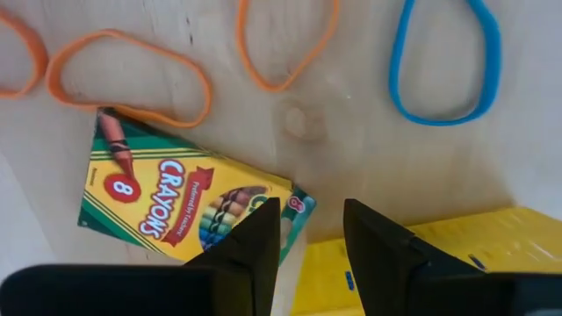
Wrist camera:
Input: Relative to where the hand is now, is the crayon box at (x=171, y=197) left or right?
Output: Going by the photo, left.
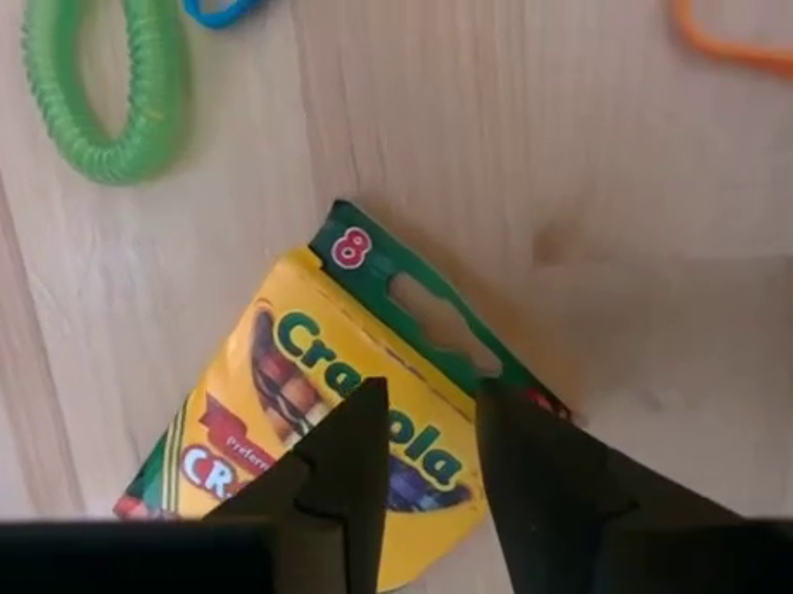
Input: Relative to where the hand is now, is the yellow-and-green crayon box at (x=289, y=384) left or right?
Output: Going by the photo, left.
